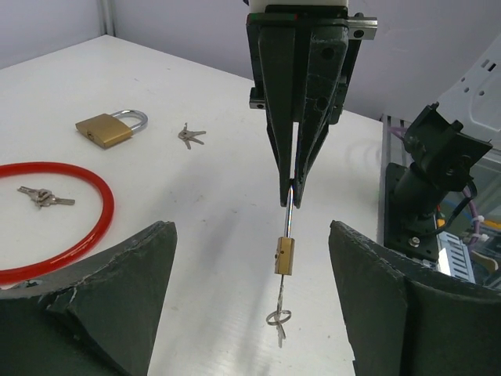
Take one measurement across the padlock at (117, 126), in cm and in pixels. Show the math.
Actual size: about 10.1 cm
Edge pixels: (86, 137), (147, 116)
Size in pixels = sqrt((147 - 86)^2 + (137 - 116)^2) = 65 px
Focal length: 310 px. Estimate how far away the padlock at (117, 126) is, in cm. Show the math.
Distance from the camera = focal length * actual size / size in pixels = 310 * 10.1 / 65 = 48.2 cm
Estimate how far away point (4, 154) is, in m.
0.401
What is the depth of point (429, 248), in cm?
40.1
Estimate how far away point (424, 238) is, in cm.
41.2
